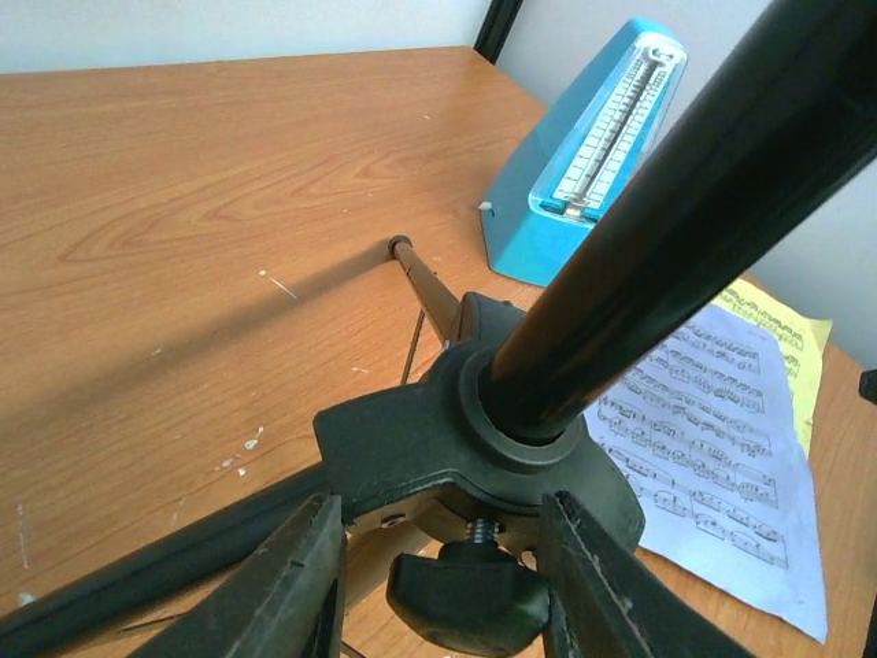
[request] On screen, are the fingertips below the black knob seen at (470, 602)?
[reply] no
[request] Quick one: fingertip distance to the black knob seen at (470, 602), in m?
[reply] 0.014
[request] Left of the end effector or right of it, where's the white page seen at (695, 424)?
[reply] right
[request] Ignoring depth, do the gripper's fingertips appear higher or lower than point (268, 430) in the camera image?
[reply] lower
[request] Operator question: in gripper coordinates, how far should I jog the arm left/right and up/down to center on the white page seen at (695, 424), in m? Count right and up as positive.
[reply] 0.202, -0.172
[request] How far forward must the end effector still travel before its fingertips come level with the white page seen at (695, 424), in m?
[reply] 0.282
